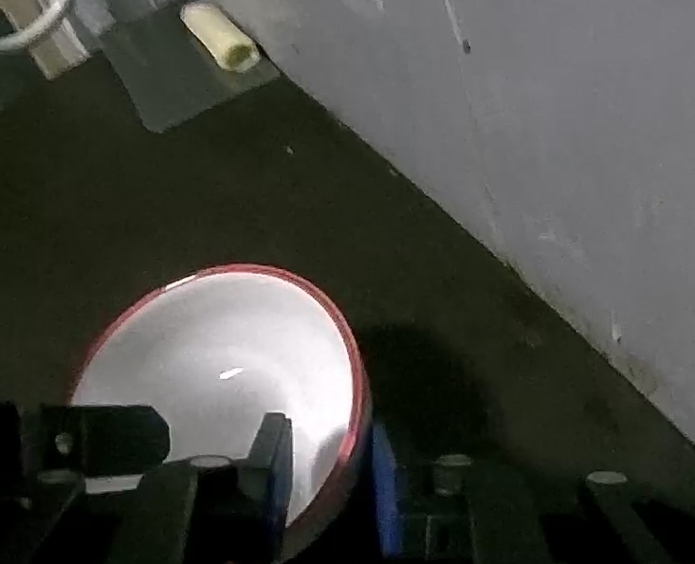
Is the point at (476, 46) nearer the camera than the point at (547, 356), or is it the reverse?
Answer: Looking at the point at (476, 46) and the point at (547, 356), what sits nearer the lens is the point at (476, 46).
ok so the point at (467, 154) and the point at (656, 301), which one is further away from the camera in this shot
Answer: Between the point at (467, 154) and the point at (656, 301), the object deeper in the scene is the point at (467, 154).
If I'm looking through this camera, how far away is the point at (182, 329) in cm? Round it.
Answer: The z-distance from the camera to the point at (182, 329) is 19 cm.
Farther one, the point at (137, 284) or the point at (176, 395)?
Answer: Out of the point at (137, 284) and the point at (176, 395), the one further from the camera is the point at (137, 284).
